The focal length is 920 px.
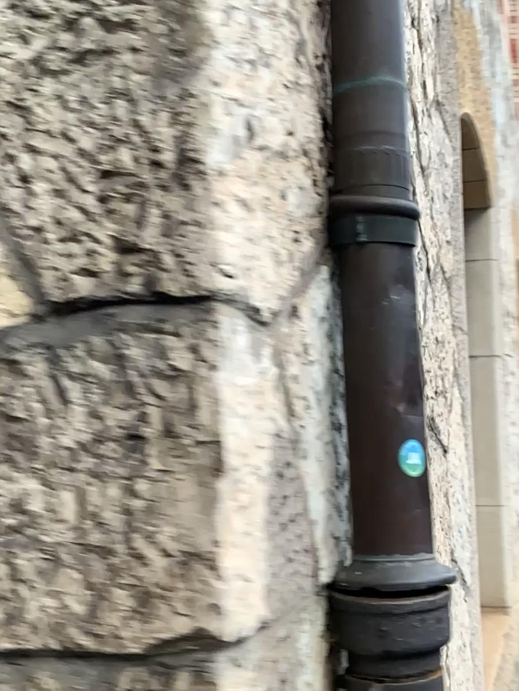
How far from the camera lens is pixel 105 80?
88cm

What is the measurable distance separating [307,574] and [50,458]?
33 cm

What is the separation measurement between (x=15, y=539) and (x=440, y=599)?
48 cm

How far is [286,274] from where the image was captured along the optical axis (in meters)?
1.02

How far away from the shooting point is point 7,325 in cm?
90

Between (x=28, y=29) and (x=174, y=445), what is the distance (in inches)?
17.2

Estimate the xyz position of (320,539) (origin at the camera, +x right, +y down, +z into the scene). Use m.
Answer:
(0.07, 0.23, 1.07)

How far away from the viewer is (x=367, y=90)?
114 centimetres

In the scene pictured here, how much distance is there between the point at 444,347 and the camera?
8.34 ft

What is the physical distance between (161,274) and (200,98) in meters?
0.17

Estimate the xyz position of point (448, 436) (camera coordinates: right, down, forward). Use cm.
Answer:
(51, 25, 246)

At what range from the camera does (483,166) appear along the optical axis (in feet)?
12.0

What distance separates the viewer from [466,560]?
8.41 ft

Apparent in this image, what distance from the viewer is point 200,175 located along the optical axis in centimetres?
86

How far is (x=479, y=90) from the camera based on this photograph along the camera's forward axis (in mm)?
3634

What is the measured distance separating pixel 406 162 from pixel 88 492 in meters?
0.59

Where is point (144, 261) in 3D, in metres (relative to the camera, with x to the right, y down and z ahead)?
(-0.11, -0.08, 0.85)

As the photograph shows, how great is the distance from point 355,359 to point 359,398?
48mm
